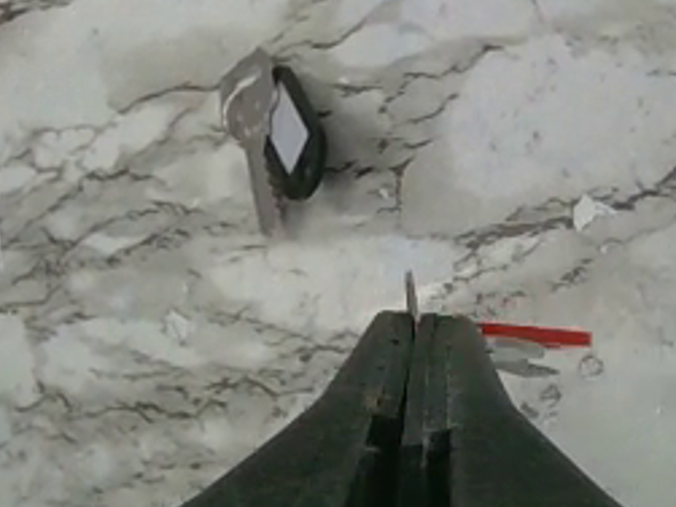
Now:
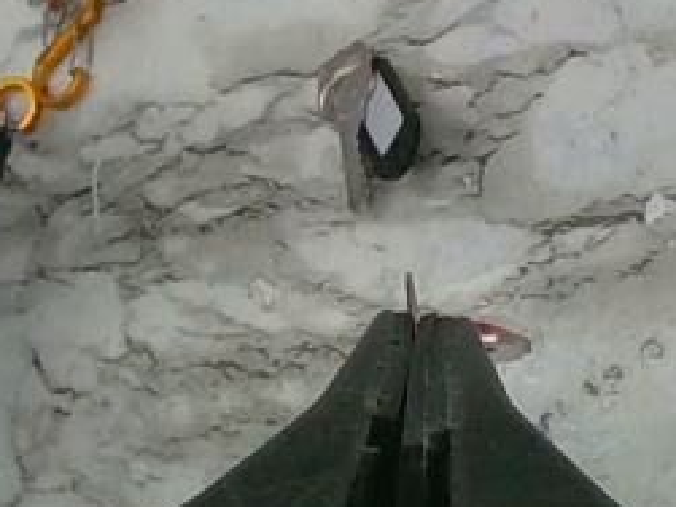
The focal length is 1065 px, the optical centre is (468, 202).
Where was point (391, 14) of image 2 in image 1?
[293, 17]
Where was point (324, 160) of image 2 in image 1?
[232, 180]
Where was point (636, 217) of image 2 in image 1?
[565, 222]
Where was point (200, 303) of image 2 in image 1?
[113, 341]
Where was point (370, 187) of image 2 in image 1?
[280, 207]
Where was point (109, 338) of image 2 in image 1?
[20, 384]
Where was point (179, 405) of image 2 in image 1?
[98, 453]
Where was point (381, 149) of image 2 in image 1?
[287, 166]
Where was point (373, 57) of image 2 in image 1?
[274, 66]
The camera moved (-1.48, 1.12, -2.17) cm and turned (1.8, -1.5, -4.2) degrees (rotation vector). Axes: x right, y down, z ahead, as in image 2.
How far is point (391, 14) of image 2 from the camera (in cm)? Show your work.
Same point in image 1: (293, 17)
Lens distortion: small
Without the rotation = (293, 17) rotated by (-1.8, 1.5, 4.2) degrees = (335, 41)
Shift in x = 335 - 391 = -56 px
Pixels from centre = 335 - 468 = -133 px
Depth = (focal length * move right - pixels from centre * move ahead) / shift = (1065 * (-1.48) - (-133) * (-2.17)) / (-56) = (-1576.2 - 288.61) / (-56) = -1864.81 / (-56) = 33.3 cm
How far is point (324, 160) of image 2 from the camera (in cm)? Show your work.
Same point in image 1: (232, 180)
Lens distortion: small
Without the rotation = (232, 180) rotated by (-1.8, 1.5, 4.2) degrees = (262, 197)
Shift in x = 262 - 324 = -62 px
Pixels from centre = 262 - 468 = -206 px
Depth = (focal length * move right - pixels from centre * move ahead) / shift = (1065 * (-1.48) - (-206) * (-2.17)) / (-62) = (-1576.2 - 447.02) / (-62) = -2023.22 / (-62) = 32.6 cm
